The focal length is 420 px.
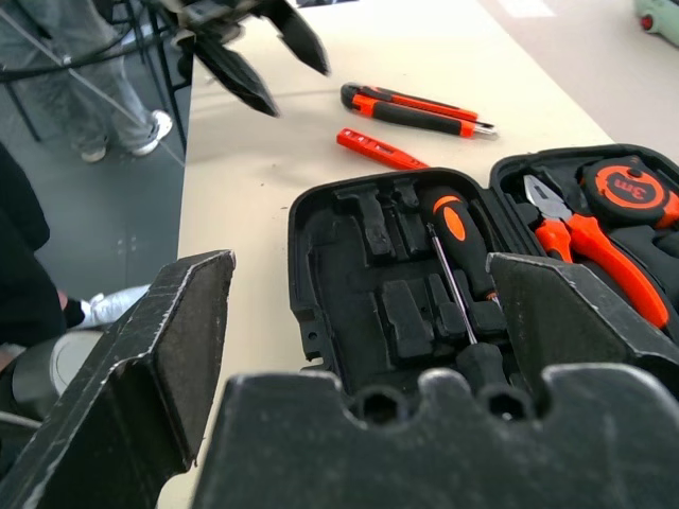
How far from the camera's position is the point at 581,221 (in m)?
0.275

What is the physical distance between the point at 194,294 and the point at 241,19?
32.3cm

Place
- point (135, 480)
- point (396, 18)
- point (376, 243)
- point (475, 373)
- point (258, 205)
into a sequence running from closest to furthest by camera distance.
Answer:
point (135, 480) → point (475, 373) → point (376, 243) → point (258, 205) → point (396, 18)

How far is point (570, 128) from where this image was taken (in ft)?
1.262

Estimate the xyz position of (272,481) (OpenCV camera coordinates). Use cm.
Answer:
(-0.6, 2.2, 4.0)

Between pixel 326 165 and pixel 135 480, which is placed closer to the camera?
pixel 135 480

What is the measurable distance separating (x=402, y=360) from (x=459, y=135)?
236mm

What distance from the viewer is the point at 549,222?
27.7 cm

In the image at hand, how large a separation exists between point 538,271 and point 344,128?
318mm

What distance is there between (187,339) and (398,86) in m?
0.434

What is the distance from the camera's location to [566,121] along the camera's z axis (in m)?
0.393

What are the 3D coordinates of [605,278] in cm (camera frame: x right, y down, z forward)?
(16.6, 1.7, 25.8)

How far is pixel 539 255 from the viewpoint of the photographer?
0.847 ft

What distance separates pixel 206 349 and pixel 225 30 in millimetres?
311

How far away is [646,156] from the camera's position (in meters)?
0.312

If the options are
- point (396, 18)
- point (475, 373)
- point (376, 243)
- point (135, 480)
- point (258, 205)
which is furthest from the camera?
point (396, 18)

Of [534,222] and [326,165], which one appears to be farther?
[326,165]

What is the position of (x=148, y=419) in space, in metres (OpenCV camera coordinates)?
(-0.027, 0.025, 0.061)

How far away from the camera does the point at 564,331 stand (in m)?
0.072

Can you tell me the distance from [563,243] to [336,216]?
151 mm

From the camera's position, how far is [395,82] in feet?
1.487

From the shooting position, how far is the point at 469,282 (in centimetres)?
26.0

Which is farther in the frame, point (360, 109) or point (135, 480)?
point (360, 109)
